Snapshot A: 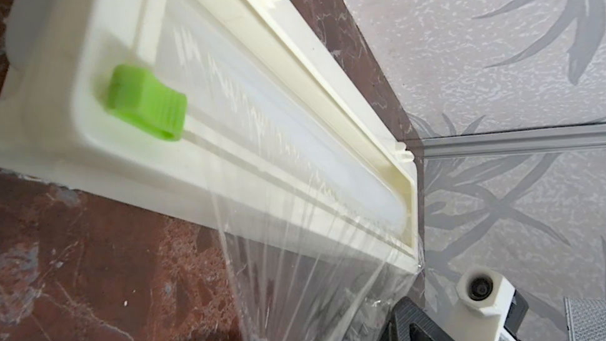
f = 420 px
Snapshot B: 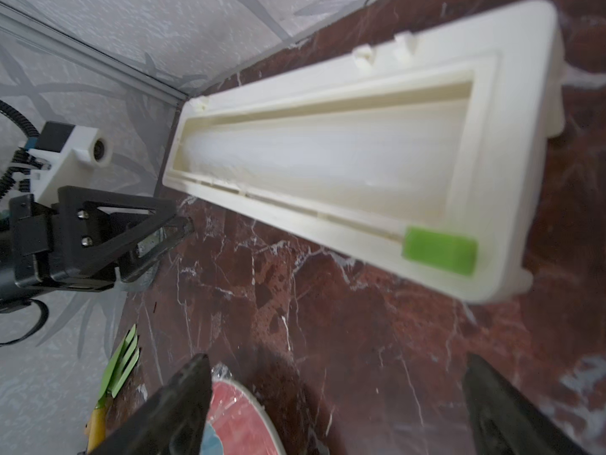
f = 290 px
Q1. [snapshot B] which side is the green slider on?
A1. right

